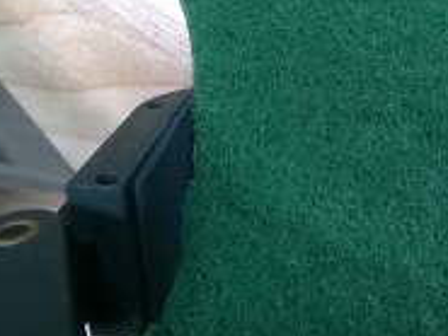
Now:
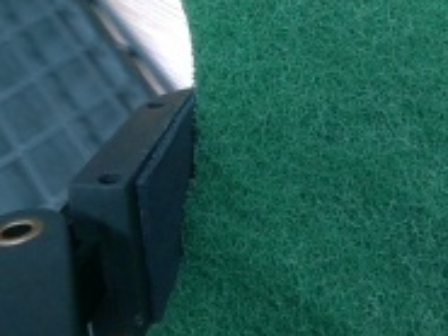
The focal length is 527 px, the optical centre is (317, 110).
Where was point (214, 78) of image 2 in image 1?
moved
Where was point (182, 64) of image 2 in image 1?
out of view
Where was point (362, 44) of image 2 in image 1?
moved
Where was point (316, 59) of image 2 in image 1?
moved
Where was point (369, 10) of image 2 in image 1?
moved
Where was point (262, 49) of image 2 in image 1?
moved
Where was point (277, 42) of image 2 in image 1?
moved
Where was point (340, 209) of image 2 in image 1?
moved
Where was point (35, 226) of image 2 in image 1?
on the gripper
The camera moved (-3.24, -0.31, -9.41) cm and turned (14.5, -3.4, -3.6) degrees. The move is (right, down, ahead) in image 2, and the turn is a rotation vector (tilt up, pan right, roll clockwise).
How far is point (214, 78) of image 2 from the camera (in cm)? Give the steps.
In image 1: it moved, so can't triangulate
Depth ≈ 8.5 cm
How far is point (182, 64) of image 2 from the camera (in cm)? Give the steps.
In image 1: out of view, so can't triangulate
Depth ≈ 27.3 cm
